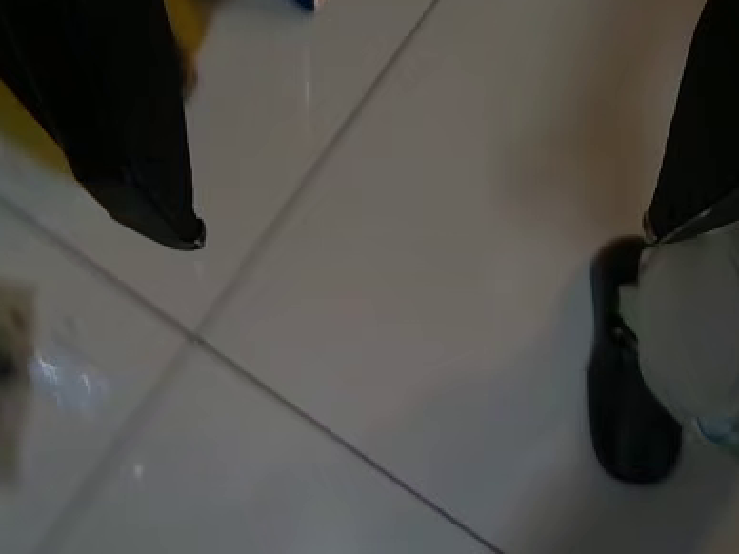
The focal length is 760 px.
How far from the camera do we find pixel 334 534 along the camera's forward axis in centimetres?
59.4

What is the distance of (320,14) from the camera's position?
0.69 m

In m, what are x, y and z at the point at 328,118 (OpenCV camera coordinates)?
(-0.036, -0.136, 0.666)

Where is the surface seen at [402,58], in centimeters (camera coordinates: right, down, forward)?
(2.9, -19.0, 67.0)

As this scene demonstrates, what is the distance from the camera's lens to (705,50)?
9.4 centimetres

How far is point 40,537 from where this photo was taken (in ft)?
1.99

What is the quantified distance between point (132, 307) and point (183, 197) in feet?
1.86

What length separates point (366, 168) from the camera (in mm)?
652

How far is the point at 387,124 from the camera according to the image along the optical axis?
2.160 feet

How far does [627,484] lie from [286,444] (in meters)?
0.28

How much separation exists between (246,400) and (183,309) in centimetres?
9.6

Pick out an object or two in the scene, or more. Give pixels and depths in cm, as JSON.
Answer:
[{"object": "floor", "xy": [324, 484], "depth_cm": 60.2}]

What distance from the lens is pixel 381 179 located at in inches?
25.55

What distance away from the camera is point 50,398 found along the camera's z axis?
0.63 metres

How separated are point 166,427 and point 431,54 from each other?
0.39 metres
